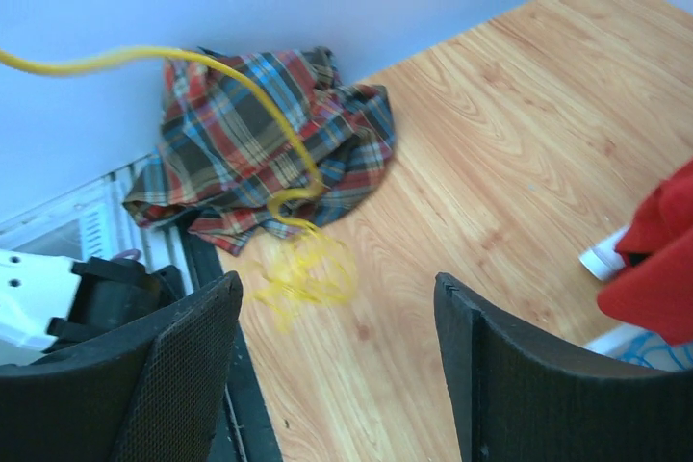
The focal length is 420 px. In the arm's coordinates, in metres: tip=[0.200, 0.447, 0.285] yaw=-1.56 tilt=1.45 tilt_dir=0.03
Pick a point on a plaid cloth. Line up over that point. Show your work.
Plaid cloth: pixel (224, 161)
Where the gripper would land: (399, 413)
Offset right in the image ≈ -0.172 m
Offset up in the image ≈ 0.251 m
Image right, in the arm's axes = (cos(yaw), sin(yaw)) = (cos(-1.56), sin(-1.56)) = (0.011, -1.000)
Image up, in the arm's axes = (-sin(yaw), cos(yaw)) = (1.000, 0.011)
Move = offset right * image right + offset up * image up = -0.172 * (0.011, -1.000) + 0.251 * (1.000, 0.011) = (0.249, 0.175) m
New position = tip + move = (0.200, 0.447) + (0.249, 0.175) = (0.449, 0.622) m
Length of the move = sqrt(0.249^2 + 0.175^2) = 0.304 m
Lined up already (within 0.02 m)? 0.304 >= 0.02, so no
